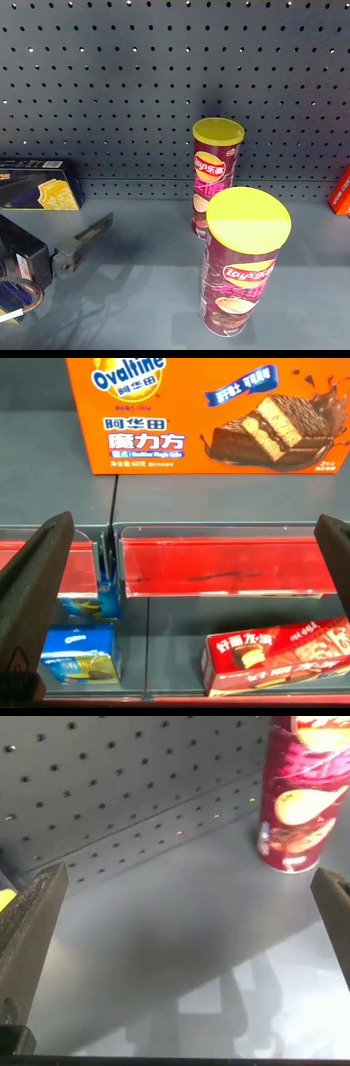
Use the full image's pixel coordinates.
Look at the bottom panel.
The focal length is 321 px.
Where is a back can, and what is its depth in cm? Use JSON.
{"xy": [305, 795], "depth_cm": 25.3}
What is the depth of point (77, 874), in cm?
33.4
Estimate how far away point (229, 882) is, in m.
0.333
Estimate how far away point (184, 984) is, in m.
0.276
